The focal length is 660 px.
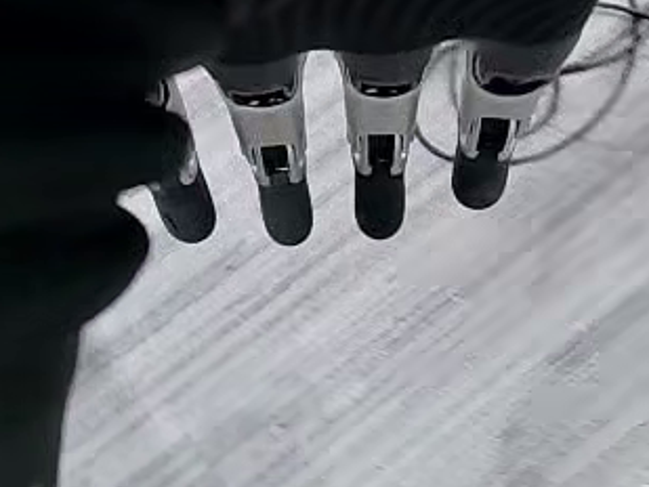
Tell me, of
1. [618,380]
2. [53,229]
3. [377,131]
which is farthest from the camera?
[618,380]

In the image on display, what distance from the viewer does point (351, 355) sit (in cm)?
63.8

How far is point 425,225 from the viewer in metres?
0.661

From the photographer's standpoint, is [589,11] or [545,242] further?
[545,242]

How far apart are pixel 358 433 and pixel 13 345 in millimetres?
582

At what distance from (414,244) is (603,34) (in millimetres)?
296

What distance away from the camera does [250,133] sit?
156 mm

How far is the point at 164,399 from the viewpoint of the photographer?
0.656m

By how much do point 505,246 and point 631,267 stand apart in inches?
4.71

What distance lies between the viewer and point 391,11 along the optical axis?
80 millimetres

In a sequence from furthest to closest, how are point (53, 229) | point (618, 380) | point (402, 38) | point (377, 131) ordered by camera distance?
point (618, 380) → point (377, 131) → point (402, 38) → point (53, 229)

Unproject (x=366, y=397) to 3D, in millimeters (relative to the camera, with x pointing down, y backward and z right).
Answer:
(148, -625, 41)

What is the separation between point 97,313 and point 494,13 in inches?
2.34

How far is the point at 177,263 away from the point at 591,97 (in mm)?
456

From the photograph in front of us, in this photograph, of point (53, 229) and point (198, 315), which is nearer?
point (53, 229)

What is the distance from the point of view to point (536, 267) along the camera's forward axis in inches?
24.91

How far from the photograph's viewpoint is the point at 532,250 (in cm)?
63.7

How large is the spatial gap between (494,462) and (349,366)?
0.532 feet

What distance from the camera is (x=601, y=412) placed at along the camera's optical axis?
586mm

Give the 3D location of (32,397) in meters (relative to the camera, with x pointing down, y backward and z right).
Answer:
(0.016, -0.071, -0.031)

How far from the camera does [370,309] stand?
2.122ft

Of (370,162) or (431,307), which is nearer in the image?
(370,162)

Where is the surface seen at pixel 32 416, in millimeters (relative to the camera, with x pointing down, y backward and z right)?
(19, -73, -31)
